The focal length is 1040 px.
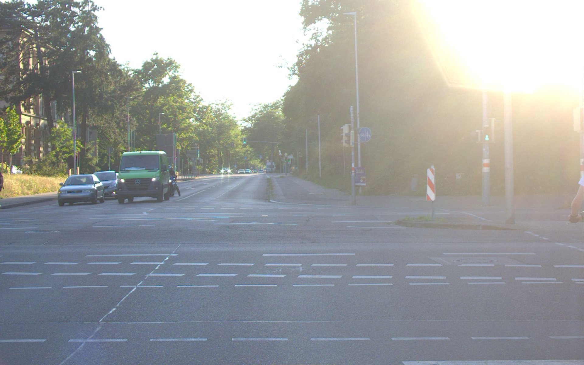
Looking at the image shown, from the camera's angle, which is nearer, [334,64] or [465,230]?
[465,230]

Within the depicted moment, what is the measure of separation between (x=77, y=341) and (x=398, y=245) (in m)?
11.2

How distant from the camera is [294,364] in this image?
316 inches

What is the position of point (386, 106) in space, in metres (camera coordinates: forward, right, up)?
(49.60, 4.59, 3.43)

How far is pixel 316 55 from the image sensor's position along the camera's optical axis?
57.6 meters

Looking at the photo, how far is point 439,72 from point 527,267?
96.8ft

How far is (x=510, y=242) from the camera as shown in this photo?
64.7ft

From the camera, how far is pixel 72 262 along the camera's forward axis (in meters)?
16.6

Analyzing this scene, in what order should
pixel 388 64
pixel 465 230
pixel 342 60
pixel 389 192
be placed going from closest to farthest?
pixel 465 230
pixel 389 192
pixel 388 64
pixel 342 60

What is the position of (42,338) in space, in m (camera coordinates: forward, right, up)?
(9.26, -2.20, -1.41)

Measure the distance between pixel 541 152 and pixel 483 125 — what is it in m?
2.77

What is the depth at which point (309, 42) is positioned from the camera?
57.4 metres

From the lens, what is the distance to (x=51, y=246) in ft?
65.4

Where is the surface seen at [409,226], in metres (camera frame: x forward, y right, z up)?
(24.27, 2.79, -1.10)

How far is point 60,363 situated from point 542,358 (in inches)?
149

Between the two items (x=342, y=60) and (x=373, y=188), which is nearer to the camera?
(x=373, y=188)

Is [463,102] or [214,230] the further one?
[463,102]

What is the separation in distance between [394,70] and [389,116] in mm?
6415

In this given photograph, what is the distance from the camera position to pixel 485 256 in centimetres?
1703

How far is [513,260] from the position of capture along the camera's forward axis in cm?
1623

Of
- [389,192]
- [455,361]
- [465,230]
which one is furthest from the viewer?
[389,192]

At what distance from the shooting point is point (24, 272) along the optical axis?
1509cm

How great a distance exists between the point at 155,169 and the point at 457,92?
1366cm
